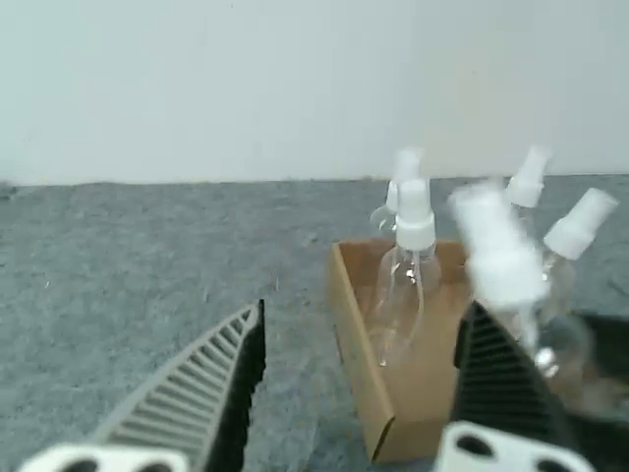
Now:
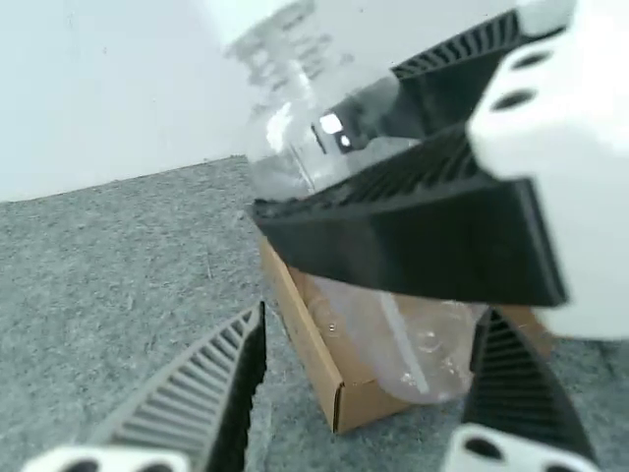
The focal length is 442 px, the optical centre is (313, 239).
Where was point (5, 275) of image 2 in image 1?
[100, 247]
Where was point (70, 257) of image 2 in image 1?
[157, 243]
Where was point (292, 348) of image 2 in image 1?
[343, 371]
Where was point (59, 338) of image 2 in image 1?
[139, 314]
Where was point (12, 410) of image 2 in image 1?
[91, 369]
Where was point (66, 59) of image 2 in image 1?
[187, 67]
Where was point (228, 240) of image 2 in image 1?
[298, 258]
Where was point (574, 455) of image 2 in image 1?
on the gripper
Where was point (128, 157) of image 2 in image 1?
[217, 162]
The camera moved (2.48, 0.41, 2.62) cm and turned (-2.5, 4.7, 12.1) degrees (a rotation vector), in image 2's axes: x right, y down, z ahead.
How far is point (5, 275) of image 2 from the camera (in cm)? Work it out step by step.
Match in image 1: (100, 247)
Lens distortion: small
Corrected for the turn = (100, 247) rotated by (2.5, -4.7, -12.1) degrees = (59, 278)
Disparity in x = 59 - 5 = 54 px
Pixels from centre = 59 - 313 = -254 px
Depth = (focal length * move right - pixels from centre * move ahead) / disparity = (442 * 2.48 - (-254) * 2.62) / 54 = (1096.16 - (-665.48)) / 54 = 1761.64 / 54 = 32.6 cm
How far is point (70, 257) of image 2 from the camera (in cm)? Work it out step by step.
Match in image 1: (157, 243)
Lens distortion: small
Corrected for the turn = (157, 243) rotated by (2.5, -4.7, -12.1) degrees = (118, 261)
Disparity in x = 118 - 70 = 48 px
Pixels from centre = 118 - 313 = -195 px
Depth = (focal length * move right - pixels from centre * move ahead) / disparity = (442 * 2.48 - (-195) * 2.62) / 48 = (1096.16 - (-510.9)) / 48 = 1607.06 / 48 = 33.5 cm
